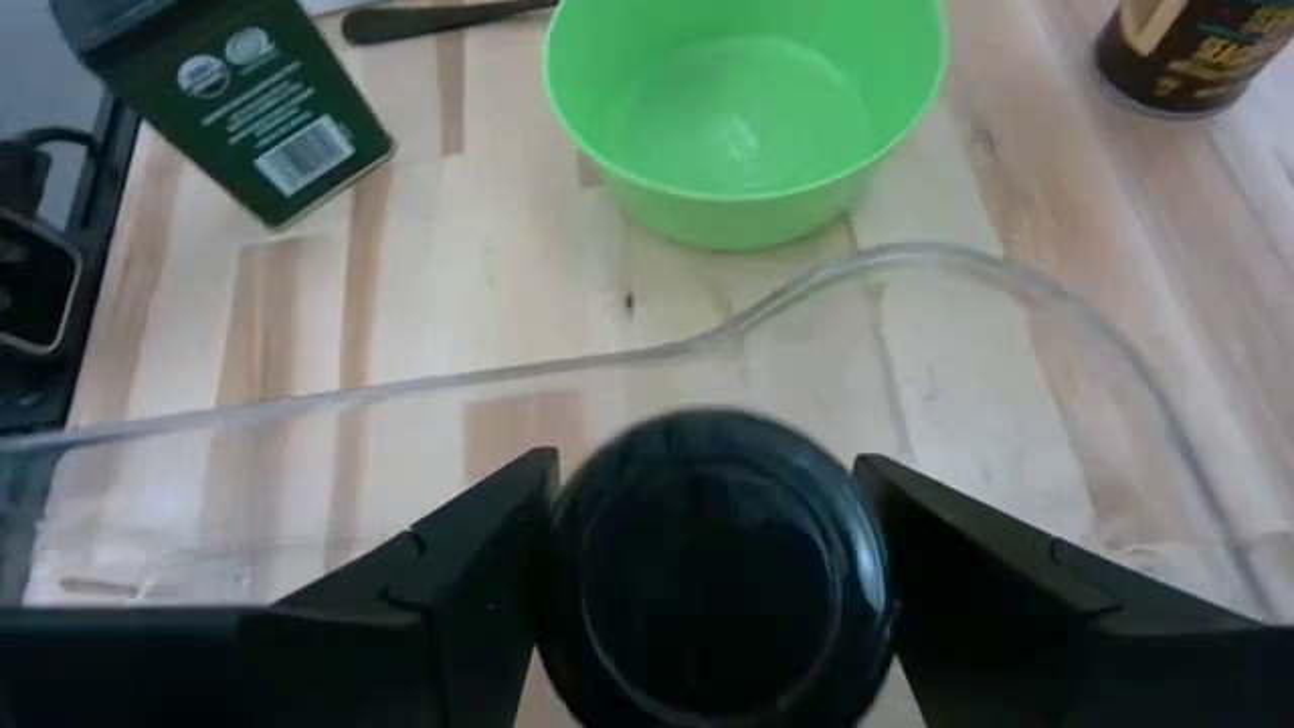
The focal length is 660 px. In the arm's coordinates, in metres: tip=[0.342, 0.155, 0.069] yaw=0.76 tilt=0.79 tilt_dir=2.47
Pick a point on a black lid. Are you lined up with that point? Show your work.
Black lid: at (716, 605)
Where the gripper would land if lowered vertically: (712, 479)
Error right in the image ~ 0.001 m
Error up in the image ~ -0.022 m
Image right, in the arm's axes = (cos(yaw), sin(yaw)) = (cos(0.76), sin(0.76)) = (0.725, 0.689)
Image up, in the arm's axes = (-sin(yaw), cos(yaw)) = (-0.689, 0.725)
Move = error right * image right + error up * image up = 0.001 * (0.725, 0.689) + (-0.022) * (-0.689, 0.725) = (0.016, -0.015) m
Goal = tip + move = (0.342, 0.155) + (0.016, -0.015) = (0.358, 0.140) m
Distance to move = sqrt(0.016**2 + (-0.015)**2) = 0.022 m
Lined up (within 0.02 m)? 0.022 >= 0.02, so no
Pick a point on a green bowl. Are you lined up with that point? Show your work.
Green bowl: at (734, 102)
Where the gripper would land if lowered vertically: (712, 479)
Error right in the image ~ 0.011 m
Error up in the image ~ 0.161 m
Image right, in the arm's axes = (cos(yaw), sin(yaw)) = (cos(0.76), sin(0.76)) = (0.725, 0.689)
Image up, in the arm's axes = (-sin(yaw), cos(yaw)) = (-0.689, 0.725)
Move = error right * image right + error up * image up = 0.011 * (0.725, 0.689) + 0.161 * (-0.689, 0.725) = (-0.103, 0.124) m
Goal = tip + move = (0.342, 0.155) + (-0.103, 0.124) = (0.239, 0.279) m
Distance to move = sqrt((-0.103)**2 + 0.124**2) = 0.161 m
Lined up (within 0.02 m)? 0.161 >= 0.02, so no
